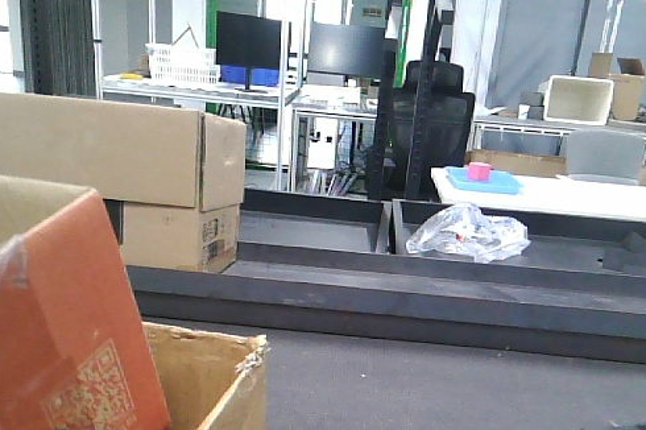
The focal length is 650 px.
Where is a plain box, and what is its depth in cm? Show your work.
Pixel: (174, 238)
Edge pixels: (180, 209), (180, 268)
Apparent size = 268 - 209 = 59 px
Real size ~ 8.8 cm
Depth = focal length * real size / apparent size = 650 * 8.8 / 59 = 96.9 cm
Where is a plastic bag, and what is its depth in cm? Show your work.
Pixel: (459, 230)
Edge pixels: (422, 225), (529, 240)
Apparent size = sqrt((529 - 422)**2 + (240 - 225)**2) = 108 px
Real size ~ 27.4 cm
Depth = focal length * real size / apparent size = 650 * 27.4 / 108 = 164.9 cm
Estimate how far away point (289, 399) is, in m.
0.766
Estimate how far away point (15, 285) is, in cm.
27.2
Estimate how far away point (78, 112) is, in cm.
87.6
